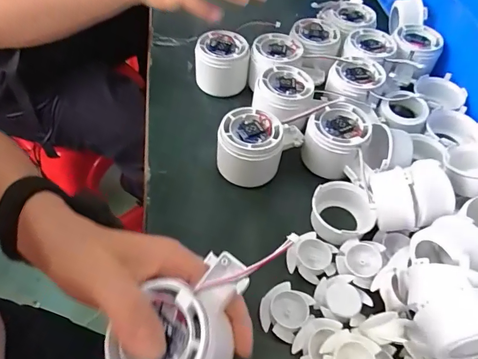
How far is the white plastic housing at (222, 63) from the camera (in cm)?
44.2
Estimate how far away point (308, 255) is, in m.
0.31
